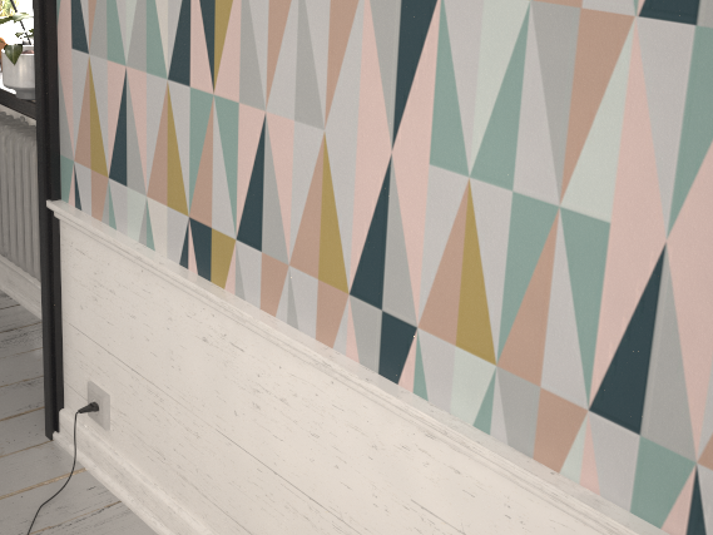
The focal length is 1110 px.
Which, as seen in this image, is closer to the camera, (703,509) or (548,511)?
(703,509)

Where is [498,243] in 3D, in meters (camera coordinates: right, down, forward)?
(0.19, -0.03, 1.48)

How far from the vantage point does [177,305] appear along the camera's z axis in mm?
2131

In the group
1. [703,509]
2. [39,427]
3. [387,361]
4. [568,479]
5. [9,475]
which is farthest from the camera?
[39,427]

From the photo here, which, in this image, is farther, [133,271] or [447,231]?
[133,271]

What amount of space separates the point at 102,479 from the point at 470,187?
52.8 inches

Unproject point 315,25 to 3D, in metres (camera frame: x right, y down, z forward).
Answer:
(-0.06, -0.37, 1.67)

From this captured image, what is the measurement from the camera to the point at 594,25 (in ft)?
4.26

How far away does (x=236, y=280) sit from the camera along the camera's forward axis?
1969 millimetres

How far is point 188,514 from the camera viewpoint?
225 cm

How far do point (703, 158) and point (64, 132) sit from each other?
5.02 feet

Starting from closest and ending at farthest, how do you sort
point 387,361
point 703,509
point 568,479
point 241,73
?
point 703,509 → point 568,479 → point 387,361 → point 241,73

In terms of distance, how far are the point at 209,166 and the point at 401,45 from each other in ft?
1.80

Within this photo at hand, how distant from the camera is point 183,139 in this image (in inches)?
79.2

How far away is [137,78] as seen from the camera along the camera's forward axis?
2093 mm

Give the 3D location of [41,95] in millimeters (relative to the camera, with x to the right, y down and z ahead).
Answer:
(-681, -371, 2342)

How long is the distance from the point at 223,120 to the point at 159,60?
0.22 m

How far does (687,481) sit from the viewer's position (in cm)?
134

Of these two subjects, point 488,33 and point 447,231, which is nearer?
point 488,33

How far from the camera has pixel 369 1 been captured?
61.8 inches

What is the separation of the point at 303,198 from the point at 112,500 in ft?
3.26

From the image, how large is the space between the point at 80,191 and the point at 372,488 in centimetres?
99

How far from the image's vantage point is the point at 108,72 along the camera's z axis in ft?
7.13
